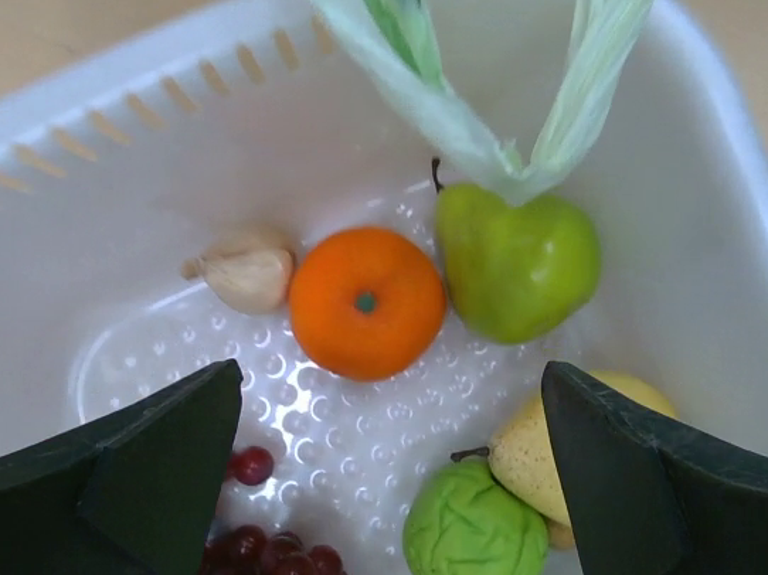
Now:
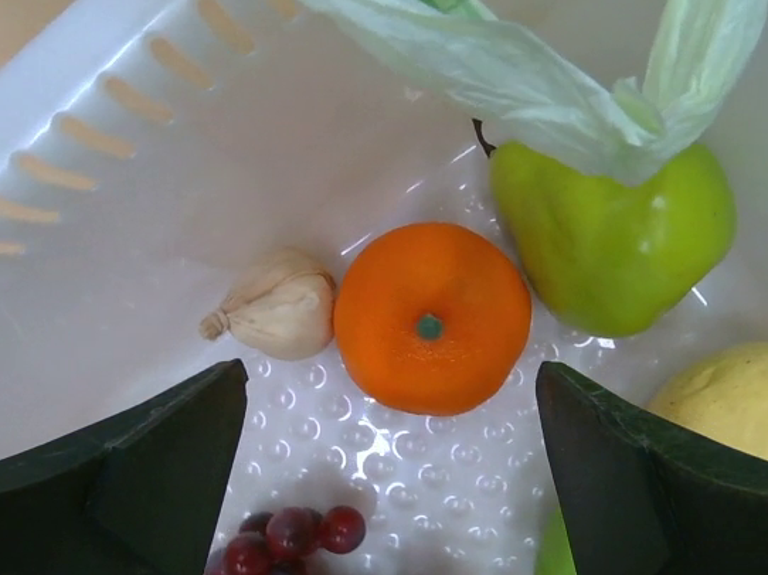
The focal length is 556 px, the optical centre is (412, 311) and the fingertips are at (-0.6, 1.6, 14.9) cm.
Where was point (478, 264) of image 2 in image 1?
[413, 265]
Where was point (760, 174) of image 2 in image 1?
[622, 245]
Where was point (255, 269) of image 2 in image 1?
[235, 232]
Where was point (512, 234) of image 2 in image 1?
[443, 255]
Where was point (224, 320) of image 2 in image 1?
[202, 265]
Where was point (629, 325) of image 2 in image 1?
[514, 333]
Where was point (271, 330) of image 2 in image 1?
[239, 283]
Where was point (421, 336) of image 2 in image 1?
[359, 309]
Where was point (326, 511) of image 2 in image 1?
[243, 448]
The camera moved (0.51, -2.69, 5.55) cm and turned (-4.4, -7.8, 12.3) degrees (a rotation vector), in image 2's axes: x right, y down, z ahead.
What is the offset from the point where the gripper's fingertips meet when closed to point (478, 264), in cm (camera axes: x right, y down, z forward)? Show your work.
In image 1: (413, 265)
Lens distortion: small
Without the rotation = (413, 265) rotated by (4.4, 7.8, -12.3) degrees = (474, 214)
Parallax in y = 214 - 264 = -50 px
Pixels from centre = 214 - 311 = -97 px
Depth = (focal length * move down - pixels from centre * move ahead) / parallax = (556 * (-2.69) - (-97) * 5.55) / (-50) = (-1495.64 - (-538.35)) / (-50) = -957.29 / (-50) = 19.1 cm
Right of the camera = (x - centre x) * depth / focal length = (478 - 412) * 19.1 / 556 = 2.3 cm
Down from the camera = (y - centre y) * depth / focal length = (264 - 311) * 19.1 / 556 = -1.6 cm
Offset = (right, down, depth) - fingertips = (2.3, -1.6, 19.1) - (-0.6, 1.6, 14.9) = (2.9, -3.2, 4.2) cm
If I closed now, would that point be between the fingertips? no
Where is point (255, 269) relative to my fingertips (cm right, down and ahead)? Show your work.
In image 1: (235, 232)
Lens distortion: small
Without the rotation = (235, 232) rotated by (4.4, 7.8, -12.3) degrees = (297, 223)
Parallax in y = 223 - 269 = -46 px
Pixels from centre = 223 - 311 = -88 px
Depth = (focal length * move down - pixels from centre * move ahead) / parallax = (556 * (-2.69) - (-88) * 5.55) / (-46) = (-1495.64 - (-488.4)) / (-46) = -1007.24 / (-46) = 21.9 cm
Right of the camera = (x - centre x) * depth / focal length = (255 - 412) * 21.9 / 556 = -6.2 cm
Down from the camera = (y - centre y) * depth / focal length = (269 - 311) * 21.9 / 556 = -1.7 cm
Offset = (right, down, depth) - fingertips = (-6.2, -1.7, 21.9) - (-0.6, 1.6, 14.9) = (-5.6, -3.3, 7.0) cm
If I closed now, would that point be between the fingertips? no
